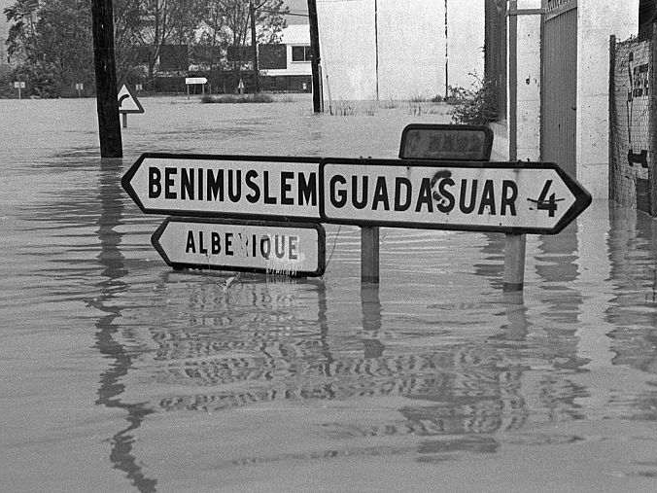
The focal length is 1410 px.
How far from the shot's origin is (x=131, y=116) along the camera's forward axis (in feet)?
172

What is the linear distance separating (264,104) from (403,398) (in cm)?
6638

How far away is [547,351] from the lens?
7.12 metres

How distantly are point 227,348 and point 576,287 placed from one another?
303 cm

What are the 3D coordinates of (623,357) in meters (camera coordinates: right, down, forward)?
(1.45, 0.55, 6.95)

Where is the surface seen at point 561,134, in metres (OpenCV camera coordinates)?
(3.08, -1.48, 18.64)

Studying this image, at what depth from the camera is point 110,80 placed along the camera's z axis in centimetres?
2585

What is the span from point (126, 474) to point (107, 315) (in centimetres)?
353

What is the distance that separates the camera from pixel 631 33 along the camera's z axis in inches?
618

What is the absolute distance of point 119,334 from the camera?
25.6 feet

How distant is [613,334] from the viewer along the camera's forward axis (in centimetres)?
755

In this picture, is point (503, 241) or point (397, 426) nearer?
point (397, 426)

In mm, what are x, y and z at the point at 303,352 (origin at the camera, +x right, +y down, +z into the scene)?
(-126, 540, 7206)

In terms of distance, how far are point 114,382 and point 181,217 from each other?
143 inches

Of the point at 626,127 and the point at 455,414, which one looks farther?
the point at 626,127

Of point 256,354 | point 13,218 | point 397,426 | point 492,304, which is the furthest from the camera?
point 13,218

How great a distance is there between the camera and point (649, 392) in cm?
618

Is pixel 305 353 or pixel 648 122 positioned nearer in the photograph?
pixel 305 353

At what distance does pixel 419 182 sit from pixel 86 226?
5901 millimetres

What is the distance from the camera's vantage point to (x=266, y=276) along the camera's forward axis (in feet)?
32.8

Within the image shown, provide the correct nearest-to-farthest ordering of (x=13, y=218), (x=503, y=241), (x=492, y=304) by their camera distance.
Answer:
1. (x=492, y=304)
2. (x=503, y=241)
3. (x=13, y=218)

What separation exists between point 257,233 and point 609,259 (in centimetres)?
295

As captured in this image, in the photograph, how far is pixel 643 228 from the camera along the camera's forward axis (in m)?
13.2
